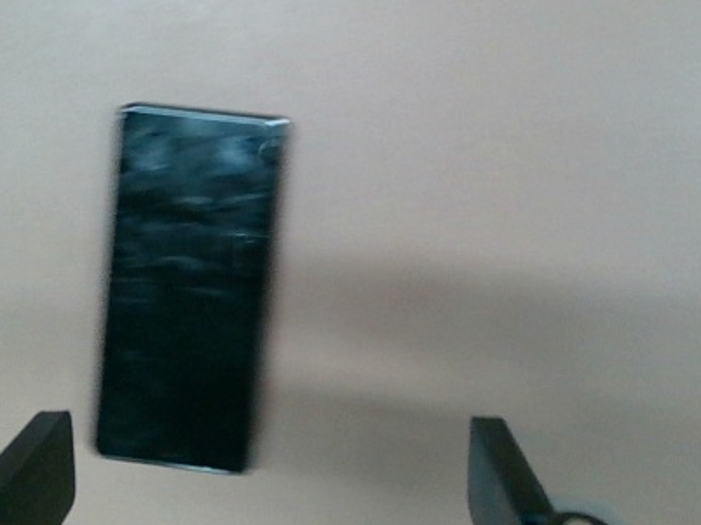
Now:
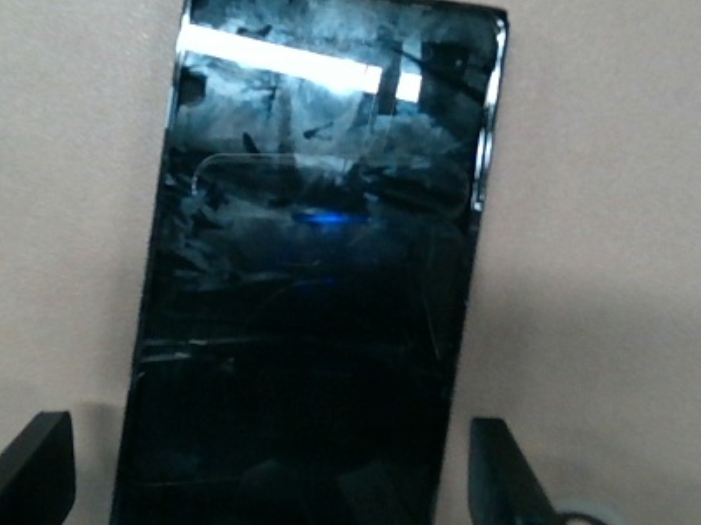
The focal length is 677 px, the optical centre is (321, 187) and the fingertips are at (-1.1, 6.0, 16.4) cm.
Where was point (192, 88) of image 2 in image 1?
[127, 165]
